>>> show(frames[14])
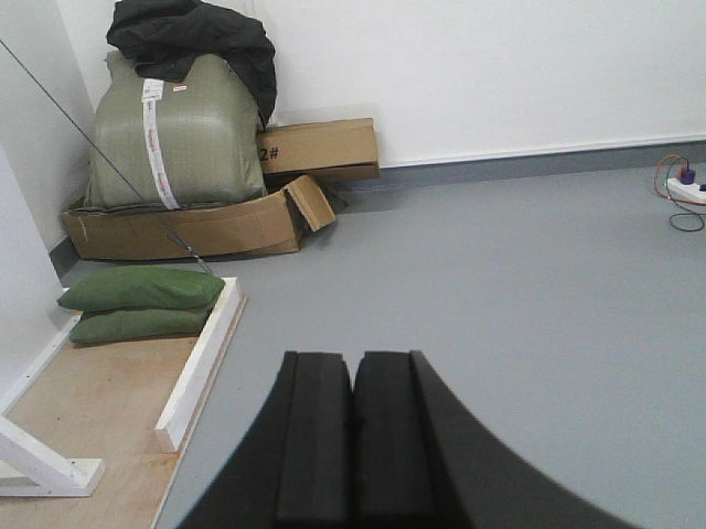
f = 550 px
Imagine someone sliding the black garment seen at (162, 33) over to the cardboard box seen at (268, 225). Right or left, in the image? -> right
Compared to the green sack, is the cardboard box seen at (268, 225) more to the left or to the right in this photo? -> right
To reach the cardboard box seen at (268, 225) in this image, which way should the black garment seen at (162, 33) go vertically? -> down
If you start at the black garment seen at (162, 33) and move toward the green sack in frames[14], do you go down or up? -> down
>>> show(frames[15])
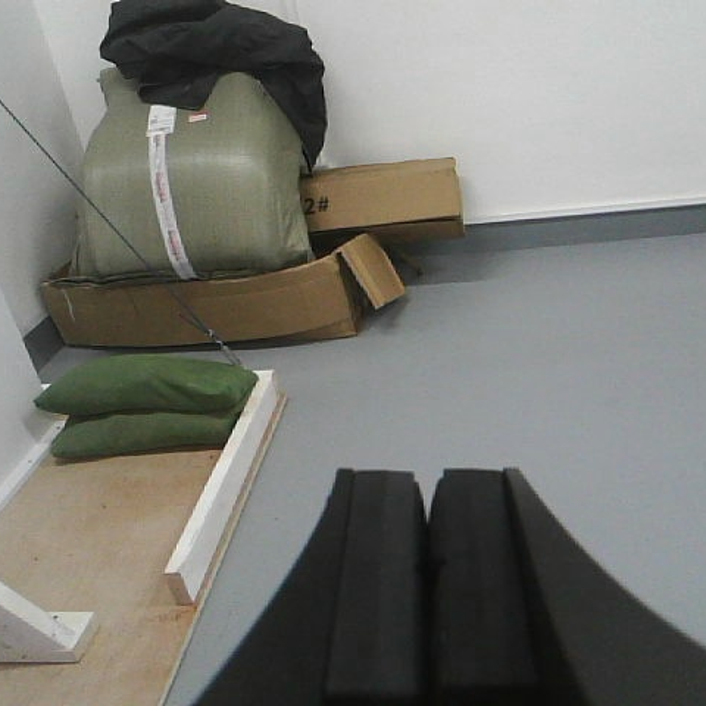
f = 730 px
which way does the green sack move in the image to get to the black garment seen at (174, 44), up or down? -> up
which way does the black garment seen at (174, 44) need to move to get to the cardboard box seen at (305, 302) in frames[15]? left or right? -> right
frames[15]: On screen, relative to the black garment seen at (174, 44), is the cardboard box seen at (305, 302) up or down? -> down
